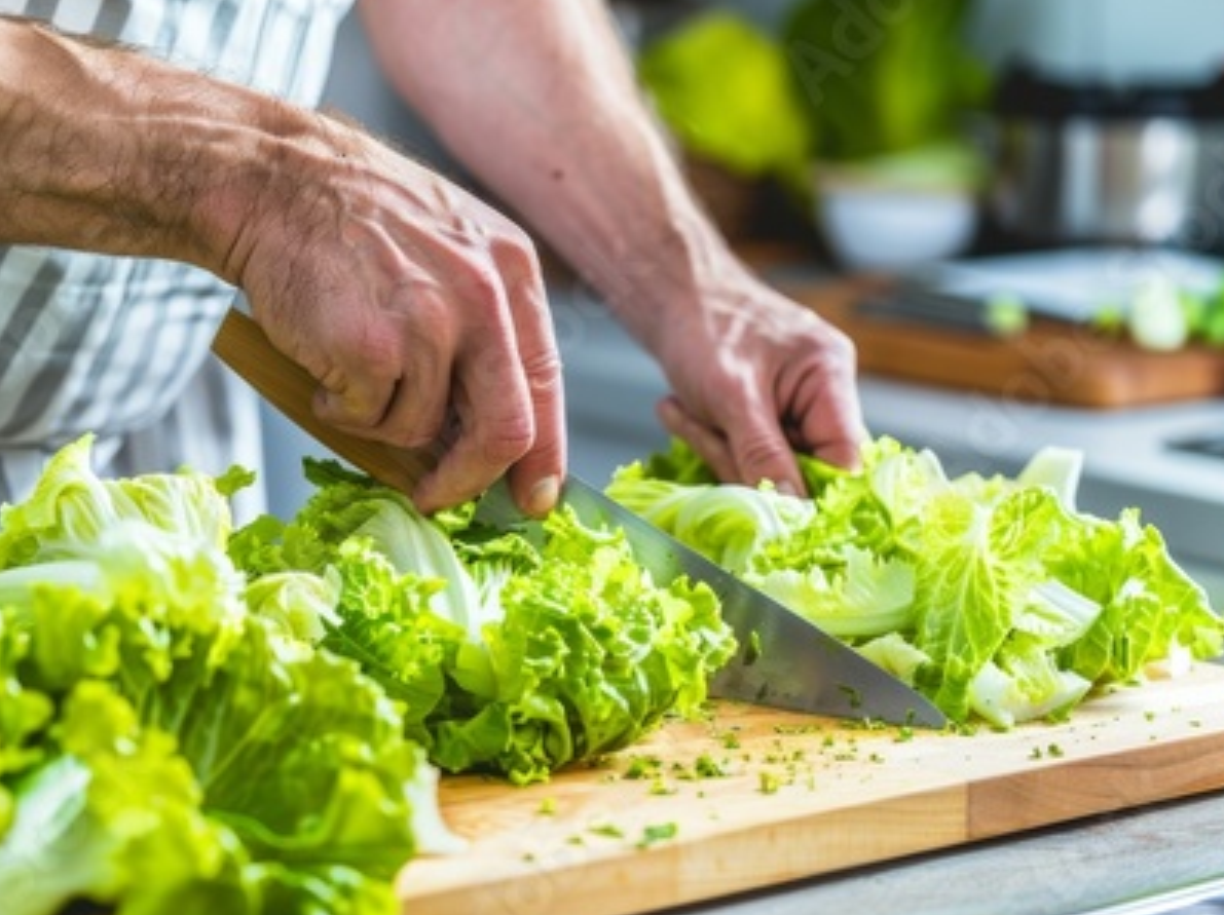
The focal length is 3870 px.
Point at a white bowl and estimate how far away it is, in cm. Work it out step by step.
Location: (892, 223)
Edges: (818, 217), (975, 226)
Apparent size = √((975 − 818)² + (226 − 217)²) = 157 px
Physical size ≈ 13.1 cm
Depth = focal length × physical size / apparent size = 3870 × 13.1 / 157 = 322.9 cm
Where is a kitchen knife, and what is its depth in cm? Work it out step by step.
Location: (750, 617)
Edges: (214, 340), (941, 722)
Apparent size = √((941 − 214)² + (722 − 340)²) = 821 px
Physical size ≈ 34.7 cm
Depth = focal length × physical size / apparent size = 3870 × 34.7 / 821 = 163.6 cm
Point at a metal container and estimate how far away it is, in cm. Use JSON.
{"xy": [1123, 161], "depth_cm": 306.0}
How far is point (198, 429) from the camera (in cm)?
207.3
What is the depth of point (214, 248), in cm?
156.5
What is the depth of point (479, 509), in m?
1.666
